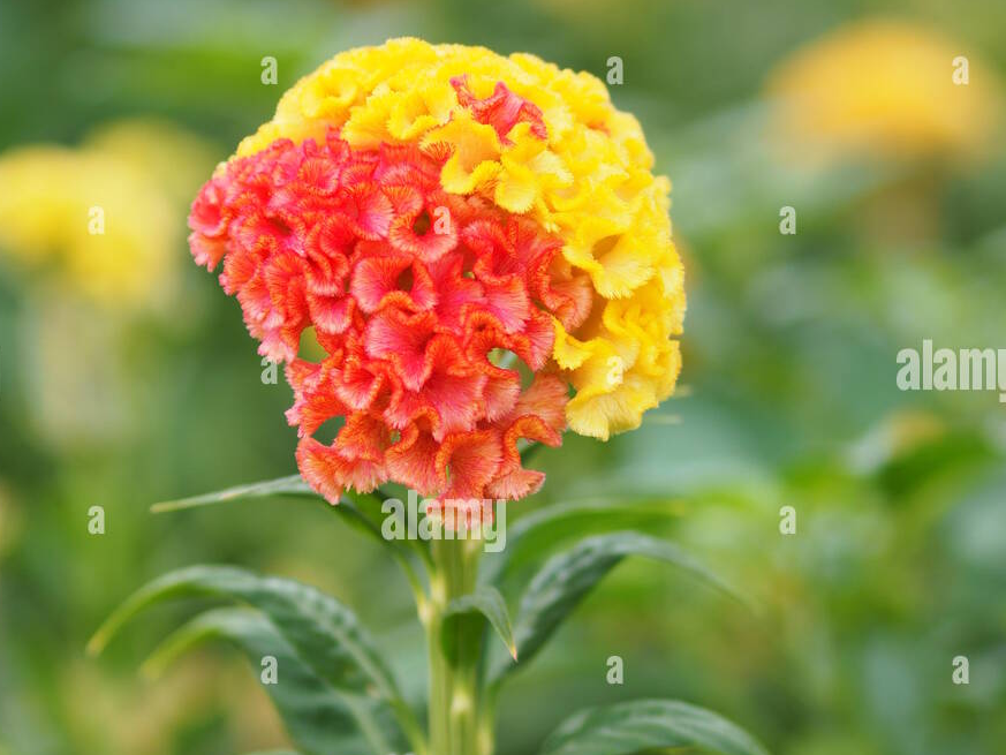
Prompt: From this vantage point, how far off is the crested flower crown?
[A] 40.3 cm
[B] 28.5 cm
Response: A

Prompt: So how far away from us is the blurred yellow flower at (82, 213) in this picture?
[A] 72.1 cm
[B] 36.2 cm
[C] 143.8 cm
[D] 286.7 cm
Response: A

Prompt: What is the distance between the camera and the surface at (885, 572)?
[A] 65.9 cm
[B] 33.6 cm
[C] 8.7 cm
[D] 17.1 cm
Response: A

